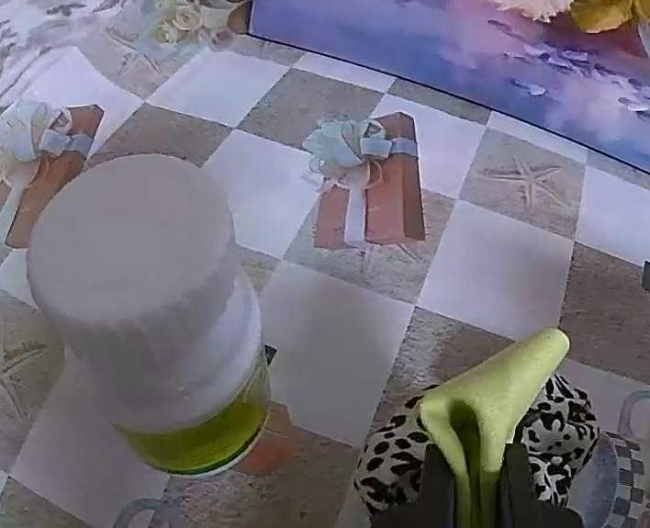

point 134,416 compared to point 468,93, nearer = Point 134,416.
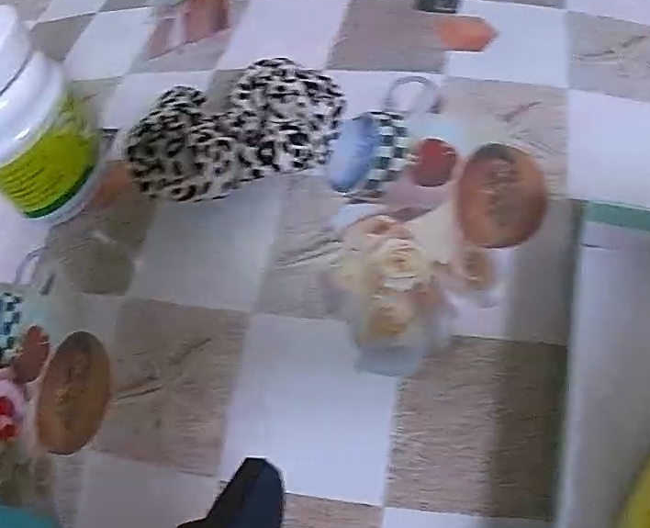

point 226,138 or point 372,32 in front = Point 226,138.
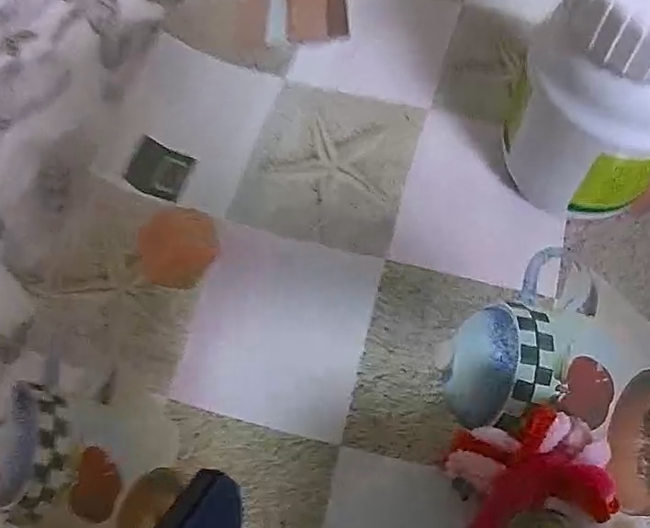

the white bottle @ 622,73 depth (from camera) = 5 inches.
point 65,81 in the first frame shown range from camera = 12 inches.
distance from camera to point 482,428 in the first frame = 4 inches.
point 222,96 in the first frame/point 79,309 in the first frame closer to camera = Point 79,309 in the first frame.
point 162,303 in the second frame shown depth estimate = 9 inches.
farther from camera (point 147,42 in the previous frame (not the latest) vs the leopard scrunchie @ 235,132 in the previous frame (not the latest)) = Point 147,42 in the previous frame (not the latest).
